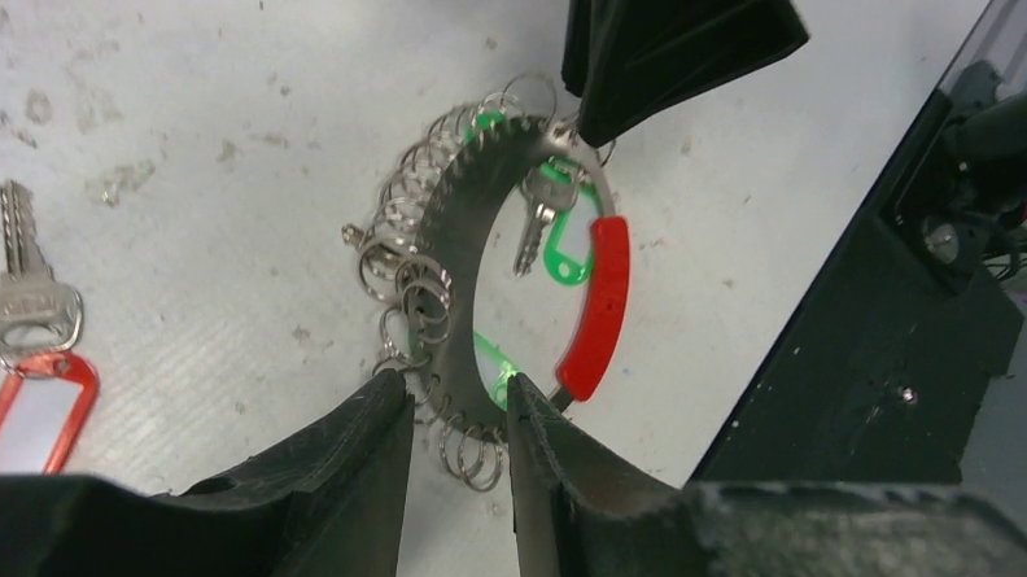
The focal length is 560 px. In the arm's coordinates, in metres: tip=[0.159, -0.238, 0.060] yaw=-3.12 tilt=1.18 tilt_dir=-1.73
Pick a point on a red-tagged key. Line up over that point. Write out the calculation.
Red-tagged key: at (22, 293)
Going straight down, the gripper lands at: (401, 401)
Offset right in the picture ≈ -0.115 m
Offset up in the picture ≈ 0.025 m
Picture right, in the arm's axes = (cos(yaw), sin(yaw)) = (cos(-3.12), sin(-3.12)) = (-1.000, -0.022)
Picture up, in the arm's axes = (-sin(yaw), cos(yaw)) = (0.022, -1.000)
Move = offset right * picture right + offset up * picture up = -0.115 * (-1.000, -0.022) + 0.025 * (0.022, -1.000) = (0.116, -0.022) m
Goal = tip + move = (0.159, -0.238) + (0.116, -0.022) = (0.275, -0.260) m
Length of the move = sqrt(0.116^2 + (-0.022)^2) = 0.118 m
Already lined up (within 0.02 m)? 0.118 >= 0.02, so no
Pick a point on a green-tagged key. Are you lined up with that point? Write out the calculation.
Green-tagged key: at (533, 228)
Going straight down, the gripper lands at: (401, 401)
Offset right in the picture ≈ 0.053 m
Offset up in the picture ≈ 0.074 m
Picture right, in the arm's axes = (cos(yaw), sin(yaw)) = (cos(-3.12), sin(-3.12)) = (-1.000, -0.022)
Picture up, in the arm's axes = (-sin(yaw), cos(yaw)) = (0.022, -1.000)
Move = offset right * picture right + offset up * picture up = 0.053 * (-1.000, -0.022) + 0.074 * (0.022, -1.000) = (-0.051, -0.075) m
Goal = tip + move = (0.159, -0.238) + (-0.051, -0.075) = (0.108, -0.313) m
Length of the move = sqrt((-0.051)^2 + (-0.075)^2) = 0.091 m
Lined up (within 0.02 m)? 0.091 >= 0.02, so no
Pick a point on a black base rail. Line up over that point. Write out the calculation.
Black base rail: at (861, 339)
Going straight down, the gripper lands at: (401, 401)
Offset right in the picture ≈ 0.247 m
Offset up in the picture ≈ 0.045 m
Picture right, in the arm's axes = (cos(yaw), sin(yaw)) = (cos(-3.12), sin(-3.12)) = (-1.000, -0.022)
Picture up, in the arm's axes = (-sin(yaw), cos(yaw)) = (0.022, -1.000)
Move = offset right * picture right + offset up * picture up = 0.247 * (-1.000, -0.022) + 0.045 * (0.022, -1.000) = (-0.246, -0.050) m
Goal = tip + move = (0.159, -0.238) + (-0.246, -0.050) = (-0.087, -0.288) m
Length of the move = sqrt((-0.246)^2 + (-0.050)^2) = 0.251 m
Already lined up (within 0.02 m)? 0.251 >= 0.02, so no
